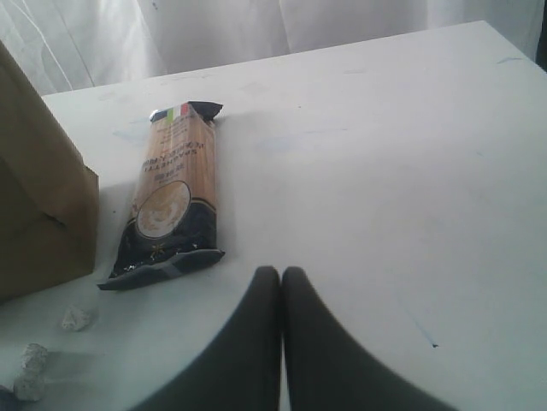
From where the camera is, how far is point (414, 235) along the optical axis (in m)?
0.343

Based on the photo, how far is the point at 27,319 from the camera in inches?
13.78

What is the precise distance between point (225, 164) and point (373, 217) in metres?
0.186

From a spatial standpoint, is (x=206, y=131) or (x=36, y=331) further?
(x=206, y=131)

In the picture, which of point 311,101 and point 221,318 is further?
point 311,101

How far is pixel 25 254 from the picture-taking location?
33.8 cm

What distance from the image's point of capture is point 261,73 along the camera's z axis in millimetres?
665

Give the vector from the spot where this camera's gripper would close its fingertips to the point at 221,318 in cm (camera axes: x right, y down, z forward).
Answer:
(-3.9, 6.4, 19.5)

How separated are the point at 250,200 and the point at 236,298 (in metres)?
0.117

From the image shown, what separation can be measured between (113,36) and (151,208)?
52.8cm

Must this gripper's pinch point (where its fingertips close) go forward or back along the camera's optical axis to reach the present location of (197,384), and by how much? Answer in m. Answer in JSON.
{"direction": "back", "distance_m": 0.054}

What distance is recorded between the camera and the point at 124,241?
373 mm

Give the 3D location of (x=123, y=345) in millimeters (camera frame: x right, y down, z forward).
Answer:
(-110, 117, 313)

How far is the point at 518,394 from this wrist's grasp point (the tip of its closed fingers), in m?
0.197

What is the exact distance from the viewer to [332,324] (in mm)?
85

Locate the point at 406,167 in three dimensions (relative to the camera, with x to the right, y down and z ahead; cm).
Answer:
(13.1, -1.9, 41.3)

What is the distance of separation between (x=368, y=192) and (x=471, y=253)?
4.20 inches

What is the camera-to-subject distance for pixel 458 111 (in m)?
0.472

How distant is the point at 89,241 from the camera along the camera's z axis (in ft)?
1.196

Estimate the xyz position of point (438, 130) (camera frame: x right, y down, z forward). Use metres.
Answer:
(0.176, -0.060, 0.451)

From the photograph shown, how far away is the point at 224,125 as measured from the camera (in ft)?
1.811

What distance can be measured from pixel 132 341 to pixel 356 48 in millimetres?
542

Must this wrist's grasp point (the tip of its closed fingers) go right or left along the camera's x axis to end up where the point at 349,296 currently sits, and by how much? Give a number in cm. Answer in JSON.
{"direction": "right", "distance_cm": 5.5}

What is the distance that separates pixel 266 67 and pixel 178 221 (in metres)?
0.394

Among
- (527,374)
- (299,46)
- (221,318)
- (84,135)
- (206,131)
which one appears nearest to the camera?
(527,374)

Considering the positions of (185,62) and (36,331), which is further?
(185,62)

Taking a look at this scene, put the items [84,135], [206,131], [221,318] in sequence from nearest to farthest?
[221,318] < [206,131] < [84,135]
